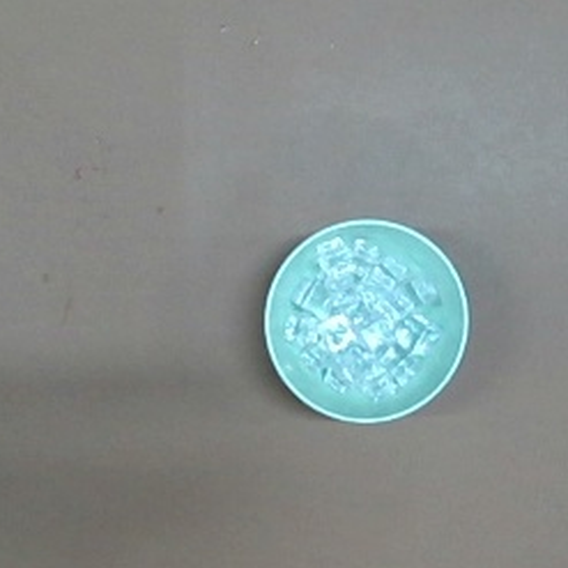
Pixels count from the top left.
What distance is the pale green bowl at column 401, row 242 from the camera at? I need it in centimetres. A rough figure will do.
60 centimetres.
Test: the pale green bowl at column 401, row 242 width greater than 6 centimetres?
Yes.
